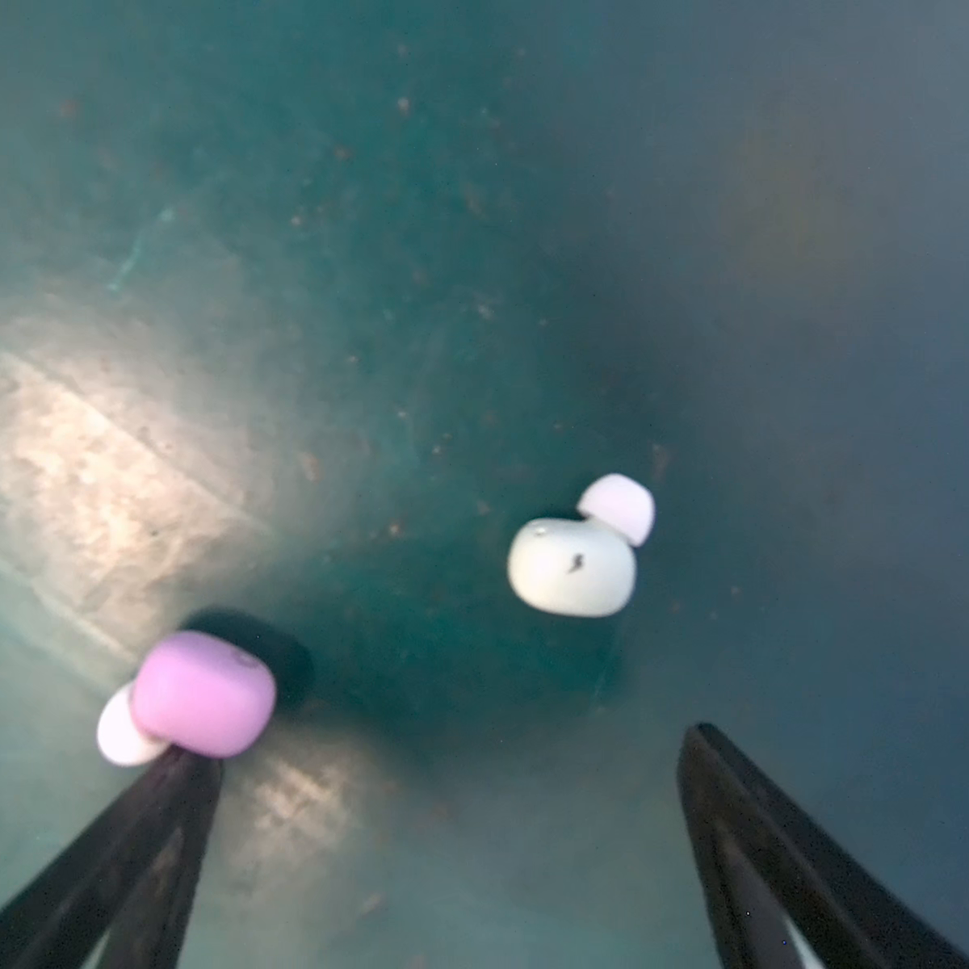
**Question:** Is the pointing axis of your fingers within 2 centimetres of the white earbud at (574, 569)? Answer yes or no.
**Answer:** no

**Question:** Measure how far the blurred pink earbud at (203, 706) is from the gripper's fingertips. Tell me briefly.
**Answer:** 4.5 centimetres, roughly.

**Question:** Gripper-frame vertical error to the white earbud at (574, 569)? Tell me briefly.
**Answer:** Shift 3.0 centimetres up.

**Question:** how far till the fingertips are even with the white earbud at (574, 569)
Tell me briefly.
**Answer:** Around 1.3 centimetres forward.

